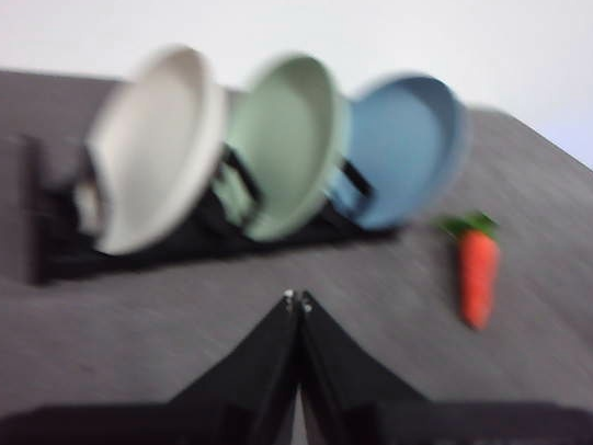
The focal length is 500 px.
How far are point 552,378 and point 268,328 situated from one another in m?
0.492

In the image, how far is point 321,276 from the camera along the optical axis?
1.735ft

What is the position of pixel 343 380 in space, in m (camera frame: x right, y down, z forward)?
(0.008, 0.027, 0.086)

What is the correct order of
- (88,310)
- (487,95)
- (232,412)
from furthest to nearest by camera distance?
1. (487,95)
2. (88,310)
3. (232,412)

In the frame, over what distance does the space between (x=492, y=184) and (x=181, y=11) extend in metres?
0.572

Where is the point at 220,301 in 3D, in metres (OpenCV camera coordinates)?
(-0.070, 0.074, 0.466)

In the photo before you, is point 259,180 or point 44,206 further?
point 259,180

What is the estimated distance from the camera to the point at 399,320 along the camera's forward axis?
1.663ft

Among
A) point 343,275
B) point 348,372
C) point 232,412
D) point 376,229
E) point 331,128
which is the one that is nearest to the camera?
point 232,412

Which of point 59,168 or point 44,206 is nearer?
point 44,206

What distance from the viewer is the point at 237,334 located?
0.440 m

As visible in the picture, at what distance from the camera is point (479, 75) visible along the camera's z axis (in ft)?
3.550

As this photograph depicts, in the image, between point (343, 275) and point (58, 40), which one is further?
point (58, 40)

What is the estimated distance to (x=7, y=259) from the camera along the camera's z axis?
43.9cm

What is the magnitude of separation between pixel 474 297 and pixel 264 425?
1.649ft

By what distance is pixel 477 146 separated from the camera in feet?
3.105

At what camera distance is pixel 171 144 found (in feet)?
1.537

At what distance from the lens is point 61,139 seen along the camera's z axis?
0.607 m

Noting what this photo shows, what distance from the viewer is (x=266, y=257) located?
0.534 meters

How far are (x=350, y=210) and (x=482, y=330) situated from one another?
0.191 m

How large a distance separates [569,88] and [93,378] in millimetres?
1239

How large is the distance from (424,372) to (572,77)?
1.021 m

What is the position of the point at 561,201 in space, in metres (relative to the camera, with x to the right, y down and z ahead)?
(0.450, -0.037, 0.847)
